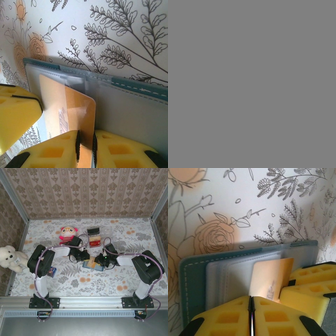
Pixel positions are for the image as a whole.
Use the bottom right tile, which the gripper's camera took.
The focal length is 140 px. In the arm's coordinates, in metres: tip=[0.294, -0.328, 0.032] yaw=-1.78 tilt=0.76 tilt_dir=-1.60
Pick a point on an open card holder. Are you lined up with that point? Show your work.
Open card holder: at (194, 279)
Where the gripper would land if lowered straight down: (237, 292)
Error right in the picture ≈ -0.032 m
Error up in the picture ≈ 0.026 m
Picture right, in the arm's axes = (cos(yaw), sin(yaw)) = (cos(-1.78), sin(-1.78)) = (-0.208, -0.978)
Picture up, in the arm's axes = (-sin(yaw), cos(yaw)) = (0.978, -0.208)
Move = error right × picture right + error up × picture up = -0.032 × (-0.208, -0.978) + 0.026 × (0.978, -0.208) = (0.032, 0.026) m
Target = tip + move = (0.294, -0.328) + (0.032, 0.026) = (0.326, -0.302) m
Distance to move = √(0.032² + 0.026²) = 0.041 m
Lined up (within 0.02 m)? 0.041 ≥ 0.02, so no
